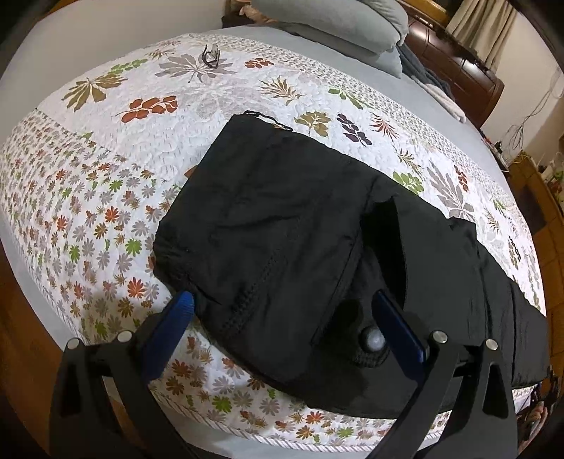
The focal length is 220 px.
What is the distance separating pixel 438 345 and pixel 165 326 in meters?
0.105

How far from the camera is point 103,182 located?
0.446ft

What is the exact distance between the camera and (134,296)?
11.3cm

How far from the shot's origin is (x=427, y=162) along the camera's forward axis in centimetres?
38.7

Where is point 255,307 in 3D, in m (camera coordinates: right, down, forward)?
(-0.014, 0.037, 0.102)

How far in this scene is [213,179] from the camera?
0.128m

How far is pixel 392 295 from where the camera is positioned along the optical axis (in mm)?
124

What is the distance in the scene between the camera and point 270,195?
0.428 ft

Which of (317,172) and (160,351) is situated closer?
(160,351)

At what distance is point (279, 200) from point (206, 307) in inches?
2.91

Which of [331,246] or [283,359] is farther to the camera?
[331,246]

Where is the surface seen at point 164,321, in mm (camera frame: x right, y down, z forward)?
(-49, 37, 75)

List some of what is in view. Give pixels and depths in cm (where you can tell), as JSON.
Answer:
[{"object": "floral quilt", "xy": [105, 169], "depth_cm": 14.3}, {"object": "dark wooden headboard", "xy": [454, 67]}, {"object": "round button", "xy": [373, 340], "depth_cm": 10.7}]

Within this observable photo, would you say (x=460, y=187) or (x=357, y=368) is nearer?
(x=357, y=368)

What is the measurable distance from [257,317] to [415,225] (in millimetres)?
145

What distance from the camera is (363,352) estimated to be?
10.5 cm

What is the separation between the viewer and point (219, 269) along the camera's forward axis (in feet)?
0.339

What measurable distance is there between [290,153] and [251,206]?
53mm
